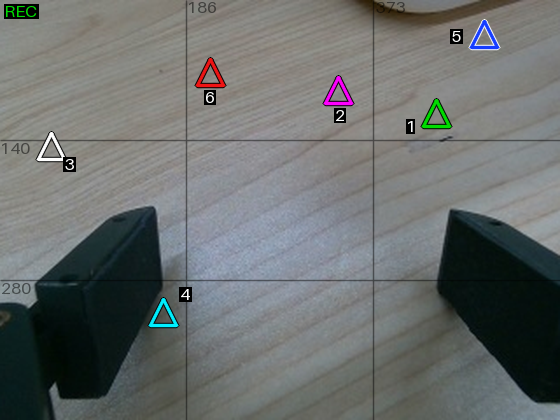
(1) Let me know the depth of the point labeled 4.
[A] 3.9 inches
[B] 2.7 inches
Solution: [A] 3.9 inches
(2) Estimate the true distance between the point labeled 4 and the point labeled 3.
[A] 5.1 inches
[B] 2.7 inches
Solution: [B] 2.7 inches
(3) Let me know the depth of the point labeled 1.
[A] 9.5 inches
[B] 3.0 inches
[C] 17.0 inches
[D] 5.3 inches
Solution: [D] 5.3 inches
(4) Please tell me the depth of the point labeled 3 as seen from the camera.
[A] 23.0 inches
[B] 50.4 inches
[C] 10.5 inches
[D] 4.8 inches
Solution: [D] 4.8 inches
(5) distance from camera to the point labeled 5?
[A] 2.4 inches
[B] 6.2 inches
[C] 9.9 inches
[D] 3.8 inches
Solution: [B] 6.2 inches
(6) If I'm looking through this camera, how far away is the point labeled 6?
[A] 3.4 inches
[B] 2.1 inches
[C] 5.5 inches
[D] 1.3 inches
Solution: [C] 5.5 inches
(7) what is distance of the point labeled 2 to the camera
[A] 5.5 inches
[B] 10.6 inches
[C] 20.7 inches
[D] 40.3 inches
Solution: [A] 5.5 inches
